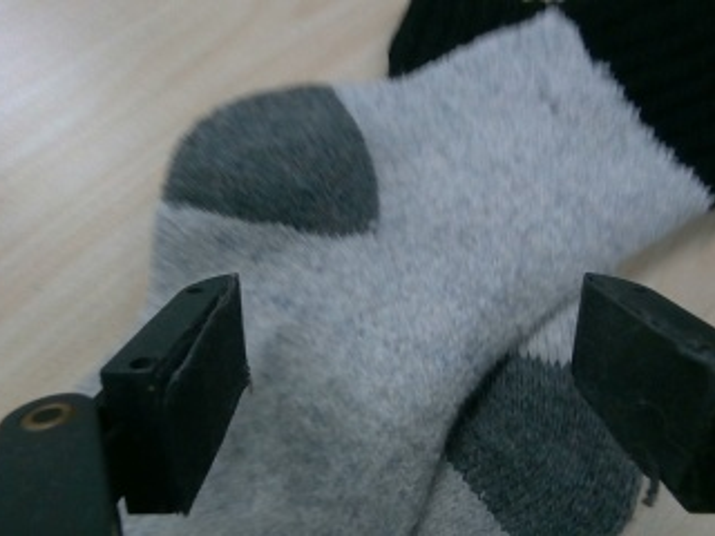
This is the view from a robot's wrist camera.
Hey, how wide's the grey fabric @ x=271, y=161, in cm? 5.2 cm
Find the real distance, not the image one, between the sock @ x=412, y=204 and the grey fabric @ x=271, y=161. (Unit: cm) 4.0 cm
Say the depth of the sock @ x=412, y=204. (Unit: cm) 13.6 cm
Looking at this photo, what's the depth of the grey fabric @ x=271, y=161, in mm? 129 mm
